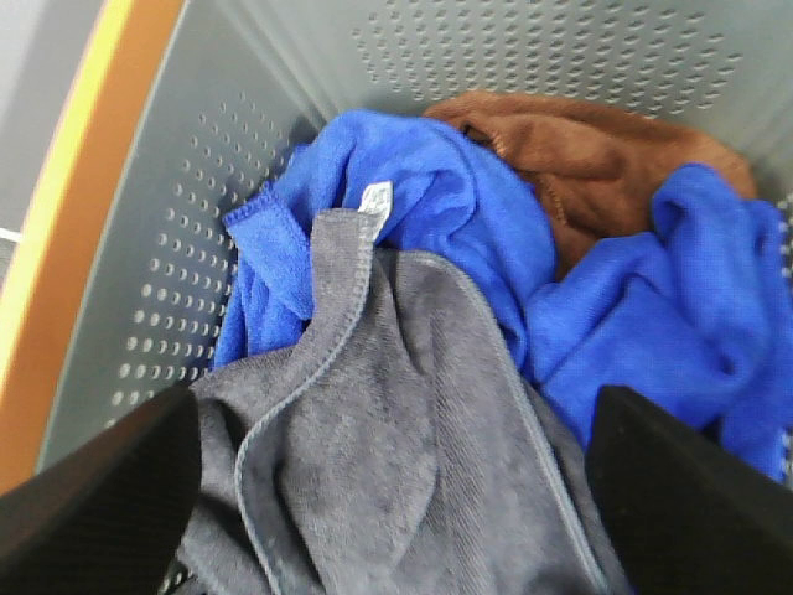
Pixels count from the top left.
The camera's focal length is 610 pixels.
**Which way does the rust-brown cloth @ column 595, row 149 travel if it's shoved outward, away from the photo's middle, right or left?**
Right.

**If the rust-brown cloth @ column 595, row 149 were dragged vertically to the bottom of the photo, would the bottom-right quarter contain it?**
Yes.

